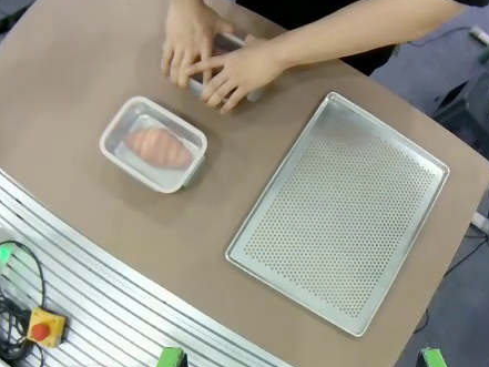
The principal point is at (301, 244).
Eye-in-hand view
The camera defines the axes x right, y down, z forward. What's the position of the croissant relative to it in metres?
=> (-0.277, -0.186, 0.704)
